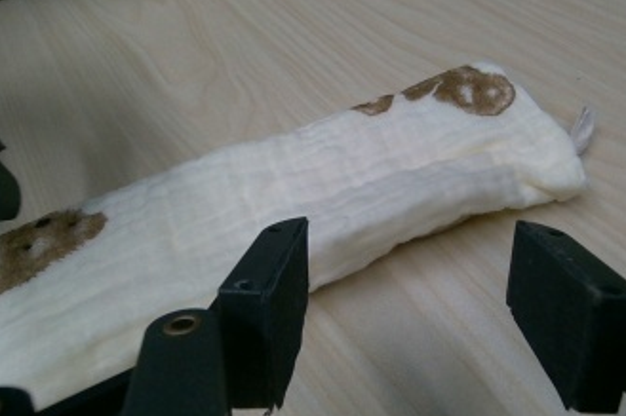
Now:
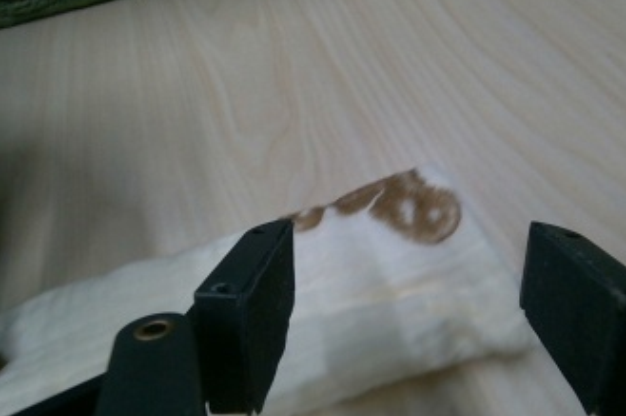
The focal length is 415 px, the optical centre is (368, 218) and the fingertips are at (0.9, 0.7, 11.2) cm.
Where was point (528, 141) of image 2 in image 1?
[429, 49]
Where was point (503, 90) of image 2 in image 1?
[400, 17]
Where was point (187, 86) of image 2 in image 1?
[107, 58]
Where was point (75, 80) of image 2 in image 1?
out of view
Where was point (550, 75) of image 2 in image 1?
[436, 1]
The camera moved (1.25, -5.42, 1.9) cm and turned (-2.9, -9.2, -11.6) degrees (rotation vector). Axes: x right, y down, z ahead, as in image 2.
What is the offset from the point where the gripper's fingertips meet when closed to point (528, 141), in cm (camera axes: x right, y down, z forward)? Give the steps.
In image 1: (429, 49)
Lens distortion: small
With the camera's turn undone = (429, 49) rotated by (2.9, 9.2, 11.6) degrees = (539, 40)
Parallax in y = 40 − 141 = -101 px
Pixels from centre = 40 − 218 = -178 px
Depth = (focal length × move down − pixels from centre × move ahead) / parallax = (415 × (-5.42) − (-178) × 1.9) / (-101) = (-2249.3 − (-338.2)) / (-101) = -1911.1 / (-101) = 18.9 cm
Right of the camera = (x − centre x) × depth / focal length = (528 − 368) × 18.9 / 415 = 7.3 cm
Down from the camera = (y − centre y) × depth / focal length = (141 − 218) × 18.9 / 415 = -3.5 cm
Offset = (right, down, depth) − fingertips = (7.3, -3.5, 18.9) − (0.9, 0.7, 11.2) = (6.4, -4.2, 7.7) cm
Between the fingers? no
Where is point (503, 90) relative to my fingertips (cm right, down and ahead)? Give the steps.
In image 1: (400, 17)
Lens distortion: small
With the camera's turn undone = (400, 17) rotated by (2.9, 9.2, 11.6) degrees = (515, 1)
Parallax in y = 1 − 90 = -89 px
Pixels from centre = 1 − 218 = -217 px
Depth = (focal length × move down − pixels from centre × move ahead) / parallax = (415 × (-5.42) − (-217) × 1.9) / (-89) = (-2249.3 − (-412.3)) / (-89) = -1837 / (-89) = 20.6 cm
Right of the camera = (x − centre x) × depth / focal length = (503 − 368) × 20.6 / 415 = 6.7 cm
Down from the camera = (y − centre y) × depth / focal length = (90 − 218) × 20.6 / 415 = -6.4 cm
Offset = (right, down, depth) − fingertips = (6.7, -6.4, 20.6) − (0.9, 0.7, 11.2) = (5.8, -7.1, 9.4) cm
Between the fingers? no
